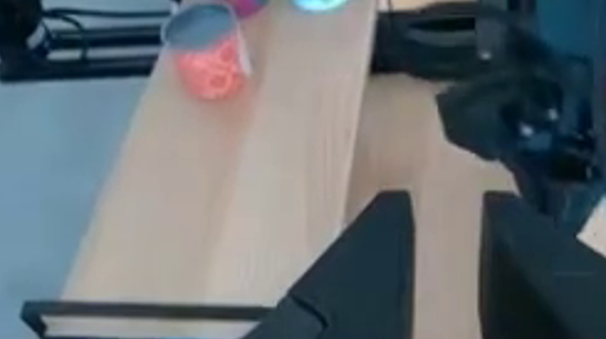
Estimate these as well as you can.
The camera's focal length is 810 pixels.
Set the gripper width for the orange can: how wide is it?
About 5.9 cm.
